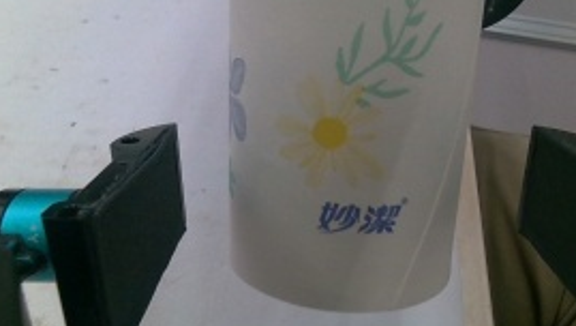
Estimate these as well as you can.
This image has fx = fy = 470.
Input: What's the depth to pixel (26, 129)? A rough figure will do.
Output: Roughly 25 cm
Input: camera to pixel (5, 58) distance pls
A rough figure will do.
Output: Roughly 28 cm
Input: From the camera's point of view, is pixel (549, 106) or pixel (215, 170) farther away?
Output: Pixel (549, 106)
